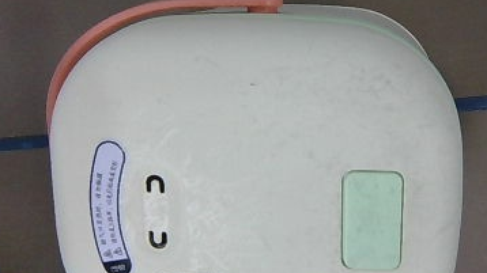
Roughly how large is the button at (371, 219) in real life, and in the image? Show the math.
Real size ≈ 4.4 cm
Edge pixels: (370, 270), (373, 172)
Size in the image = √((373 − 370)² + (270 − 172)²) = 98 px
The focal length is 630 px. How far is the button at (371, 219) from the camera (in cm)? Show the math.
Depth = focal length × real size ÷ size in the image = 630 × 4.4 ÷ 98 = 28.3 cm
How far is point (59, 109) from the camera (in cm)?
27.7
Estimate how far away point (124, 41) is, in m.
0.271
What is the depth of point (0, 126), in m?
0.476
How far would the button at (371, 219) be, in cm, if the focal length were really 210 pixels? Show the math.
Depth = focal length × real size ÷ size in the image = 210 × 4.4 ÷ 98 = 9.4 cm
